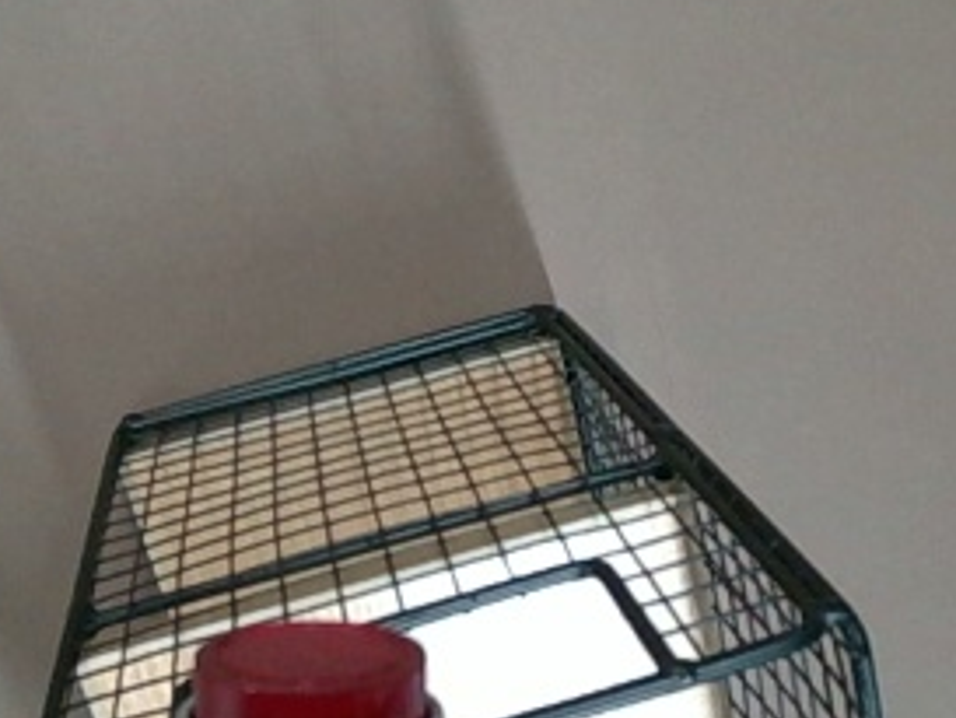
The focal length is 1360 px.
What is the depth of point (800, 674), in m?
0.311
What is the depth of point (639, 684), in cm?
23.9
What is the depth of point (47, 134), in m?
0.431
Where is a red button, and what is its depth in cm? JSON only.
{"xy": [281, 688], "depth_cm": 13.2}
